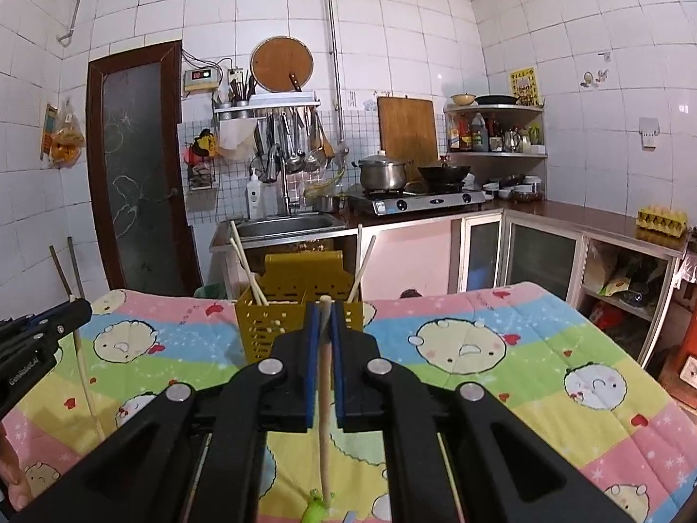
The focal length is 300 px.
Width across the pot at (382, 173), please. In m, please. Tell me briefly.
Best guess: 0.234 metres.

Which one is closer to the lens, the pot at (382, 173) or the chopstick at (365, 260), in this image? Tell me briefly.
The chopstick is in front.

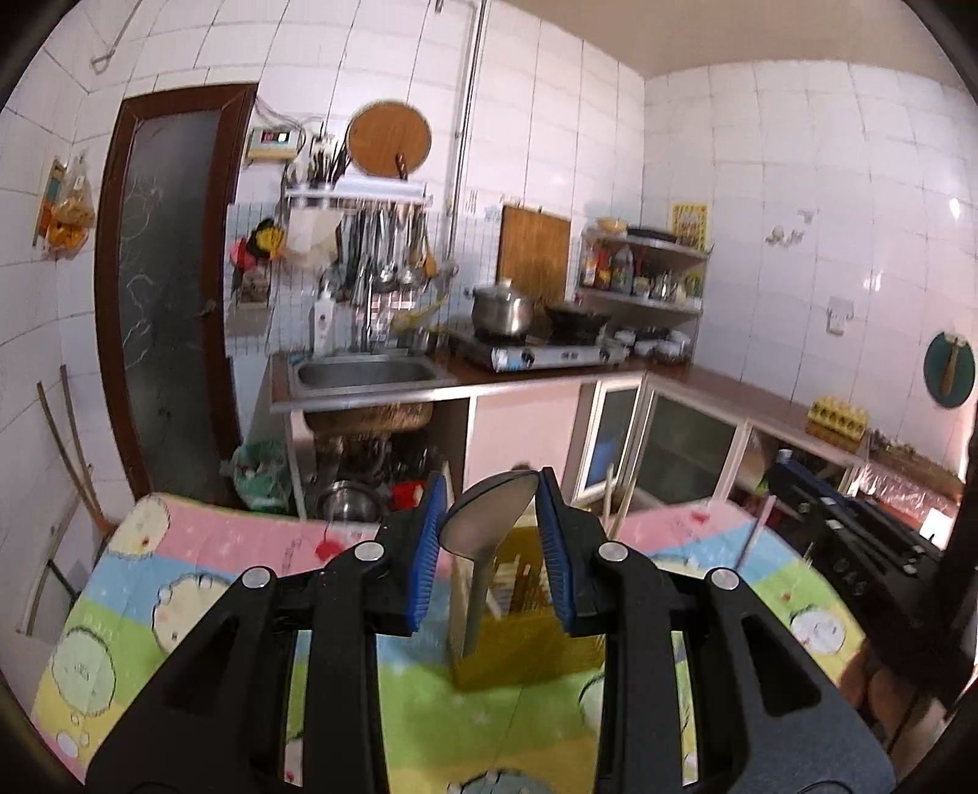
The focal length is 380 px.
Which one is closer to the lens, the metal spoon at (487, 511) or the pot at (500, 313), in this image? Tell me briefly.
The metal spoon is in front.

